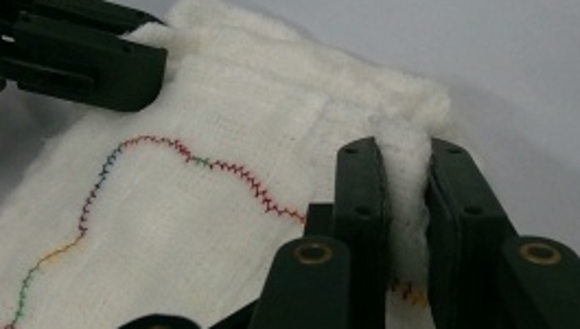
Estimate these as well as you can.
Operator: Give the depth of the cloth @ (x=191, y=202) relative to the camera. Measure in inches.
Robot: 4.7 in.
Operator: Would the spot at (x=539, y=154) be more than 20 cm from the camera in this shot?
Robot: No.
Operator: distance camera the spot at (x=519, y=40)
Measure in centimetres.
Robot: 12.5 cm.
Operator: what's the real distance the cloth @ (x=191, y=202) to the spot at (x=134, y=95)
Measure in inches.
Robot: 2.2 in.
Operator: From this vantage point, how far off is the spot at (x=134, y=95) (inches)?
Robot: 6.2 in.
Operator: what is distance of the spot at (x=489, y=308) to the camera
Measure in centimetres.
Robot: 7.1 cm.
